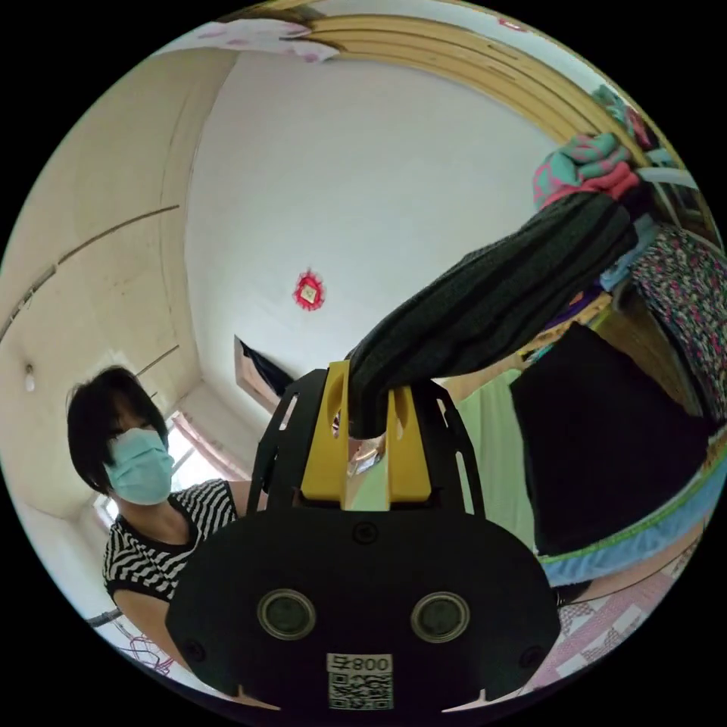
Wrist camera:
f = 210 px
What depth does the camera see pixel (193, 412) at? 3462 mm
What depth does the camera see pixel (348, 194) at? 1052 mm
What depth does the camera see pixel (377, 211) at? 1072 mm
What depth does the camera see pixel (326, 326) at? 1717 mm
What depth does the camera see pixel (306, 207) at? 1177 mm
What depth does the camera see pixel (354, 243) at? 1243 mm
